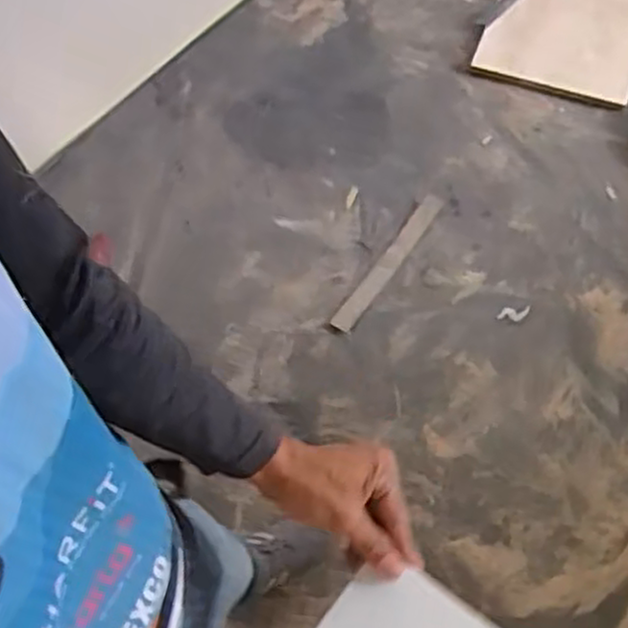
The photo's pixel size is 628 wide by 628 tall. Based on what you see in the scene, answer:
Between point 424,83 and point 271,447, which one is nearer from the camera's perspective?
point 271,447

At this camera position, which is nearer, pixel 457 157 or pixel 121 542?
pixel 121 542

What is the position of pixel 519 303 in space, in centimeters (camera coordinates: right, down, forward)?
(41.2, -2.0, 155.8)

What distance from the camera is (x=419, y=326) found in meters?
1.566

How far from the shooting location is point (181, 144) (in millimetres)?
1795

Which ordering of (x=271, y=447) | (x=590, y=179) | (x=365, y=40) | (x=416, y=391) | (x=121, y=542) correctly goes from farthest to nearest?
1. (x=365, y=40)
2. (x=590, y=179)
3. (x=416, y=391)
4. (x=271, y=447)
5. (x=121, y=542)

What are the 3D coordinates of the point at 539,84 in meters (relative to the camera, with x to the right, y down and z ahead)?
(0.512, -0.520, 1.789)

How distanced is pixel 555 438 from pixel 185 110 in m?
1.096

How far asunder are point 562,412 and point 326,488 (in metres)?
0.995

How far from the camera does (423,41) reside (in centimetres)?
189.4

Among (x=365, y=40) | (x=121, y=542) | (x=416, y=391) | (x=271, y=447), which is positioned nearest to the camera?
(x=121, y=542)

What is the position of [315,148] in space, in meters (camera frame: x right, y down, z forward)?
(0.003, -0.381, 1.797)

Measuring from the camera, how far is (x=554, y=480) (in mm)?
1401

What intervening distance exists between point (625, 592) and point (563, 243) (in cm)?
69.1

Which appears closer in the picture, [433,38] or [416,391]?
[416,391]

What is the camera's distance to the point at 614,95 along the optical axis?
1743 mm

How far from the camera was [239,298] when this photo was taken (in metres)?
1.633

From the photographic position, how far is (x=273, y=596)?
1.296m

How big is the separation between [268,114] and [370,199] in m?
0.341

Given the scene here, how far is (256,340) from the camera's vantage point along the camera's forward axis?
155.6cm

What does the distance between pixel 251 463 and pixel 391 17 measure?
161.5 cm

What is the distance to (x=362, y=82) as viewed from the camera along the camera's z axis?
5.988ft

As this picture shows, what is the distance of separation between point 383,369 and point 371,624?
921mm
